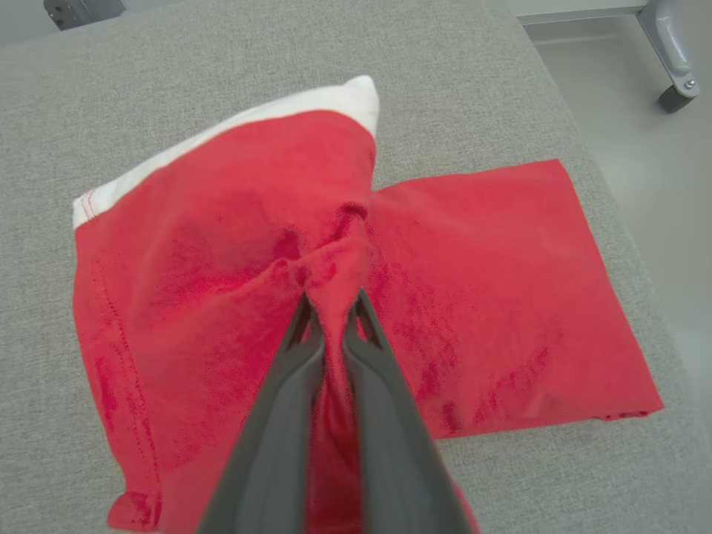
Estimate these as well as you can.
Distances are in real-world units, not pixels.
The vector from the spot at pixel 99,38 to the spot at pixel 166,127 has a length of 10.5 centimetres.
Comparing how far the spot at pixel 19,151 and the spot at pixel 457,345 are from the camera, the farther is the spot at pixel 19,151.
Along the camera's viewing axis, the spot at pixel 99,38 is 24.8 centimetres out.
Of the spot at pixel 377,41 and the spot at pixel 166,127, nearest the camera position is the spot at pixel 166,127.
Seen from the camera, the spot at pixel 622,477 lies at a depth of 20.6 centimetres.
